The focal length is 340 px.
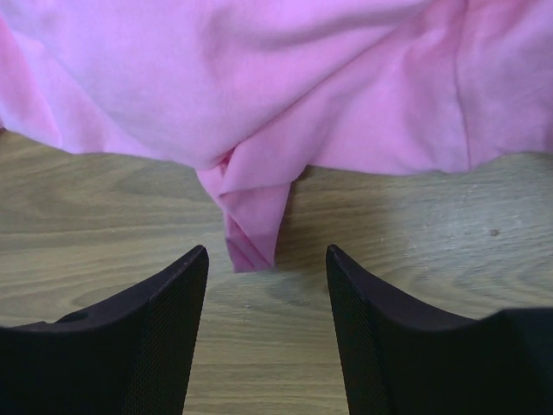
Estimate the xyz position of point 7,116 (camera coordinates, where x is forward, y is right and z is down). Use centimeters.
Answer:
(17.0, -13.7, -4.7)

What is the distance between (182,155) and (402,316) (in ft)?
0.370

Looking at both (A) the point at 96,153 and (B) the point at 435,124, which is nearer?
(B) the point at 435,124

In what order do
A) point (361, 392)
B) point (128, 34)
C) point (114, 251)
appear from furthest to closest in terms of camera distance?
point (114, 251), point (128, 34), point (361, 392)

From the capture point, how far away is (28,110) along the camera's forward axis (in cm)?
16.7

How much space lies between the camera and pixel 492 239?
14.9 centimetres

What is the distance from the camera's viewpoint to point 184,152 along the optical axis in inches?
5.78

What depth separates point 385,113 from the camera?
143mm

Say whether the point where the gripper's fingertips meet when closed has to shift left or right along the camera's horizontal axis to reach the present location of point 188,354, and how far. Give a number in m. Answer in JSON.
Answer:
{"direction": "left", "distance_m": 0.026}

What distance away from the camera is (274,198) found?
15.3 centimetres

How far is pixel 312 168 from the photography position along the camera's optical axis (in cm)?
15.9

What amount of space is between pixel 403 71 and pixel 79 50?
127 millimetres

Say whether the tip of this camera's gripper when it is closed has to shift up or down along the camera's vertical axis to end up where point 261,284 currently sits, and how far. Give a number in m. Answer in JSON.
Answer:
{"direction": "down", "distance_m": 0.020}

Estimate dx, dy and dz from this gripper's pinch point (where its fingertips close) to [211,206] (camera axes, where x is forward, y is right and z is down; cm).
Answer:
(2.5, -2.8, -2.1)

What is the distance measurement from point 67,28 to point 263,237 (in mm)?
111

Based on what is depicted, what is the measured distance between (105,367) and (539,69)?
5.68 inches

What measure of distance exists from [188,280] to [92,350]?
5.9 cm

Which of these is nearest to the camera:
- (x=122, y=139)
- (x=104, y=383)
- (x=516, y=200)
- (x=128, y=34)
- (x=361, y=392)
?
(x=104, y=383)

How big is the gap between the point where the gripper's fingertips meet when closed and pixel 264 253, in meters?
0.011

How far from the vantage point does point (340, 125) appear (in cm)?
14.7

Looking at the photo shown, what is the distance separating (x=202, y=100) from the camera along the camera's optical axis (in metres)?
0.126

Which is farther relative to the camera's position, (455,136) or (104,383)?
(455,136)

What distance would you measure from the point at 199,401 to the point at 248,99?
0.593ft

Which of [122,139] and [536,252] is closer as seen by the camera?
[536,252]

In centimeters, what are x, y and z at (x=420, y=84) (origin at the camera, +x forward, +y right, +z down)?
(13.2, 5.5, -4.9)

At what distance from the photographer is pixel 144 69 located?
12.4 centimetres

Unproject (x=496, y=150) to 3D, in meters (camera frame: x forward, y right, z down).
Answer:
(0.133, 0.086, -0.023)
